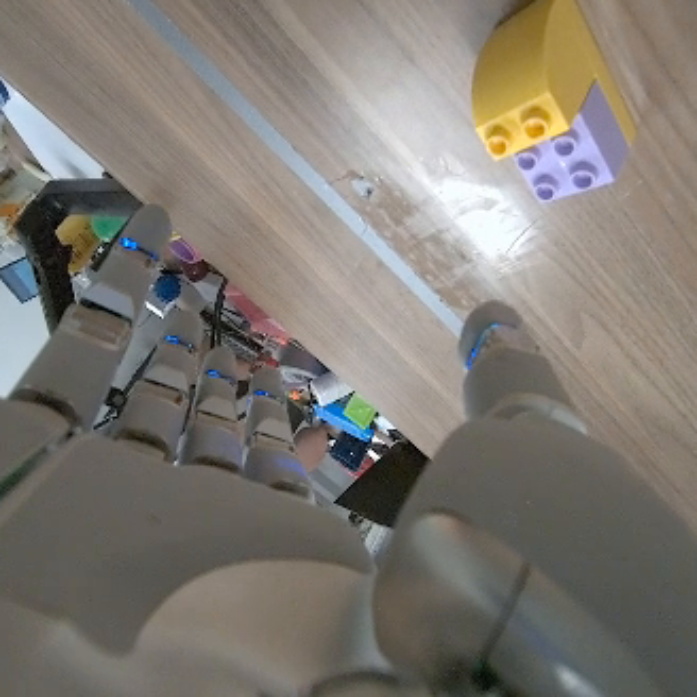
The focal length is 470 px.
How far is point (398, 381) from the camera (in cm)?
52.8
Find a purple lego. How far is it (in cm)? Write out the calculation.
Pixel: (572, 164)
Edge pixels: (561, 133), (607, 184)
Size in pixels = sqrt((607 - 561)^2 + (184 - 133)^2) = 69 px
Physical size ≈ 2.7 cm
Distance from the camera = focal length * physical size / size in pixels = 470 * 2.7 / 69 = 18.4 cm
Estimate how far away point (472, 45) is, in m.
0.202
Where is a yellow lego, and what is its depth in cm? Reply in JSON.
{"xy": [538, 64], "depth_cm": 15.9}
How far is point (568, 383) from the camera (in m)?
0.356
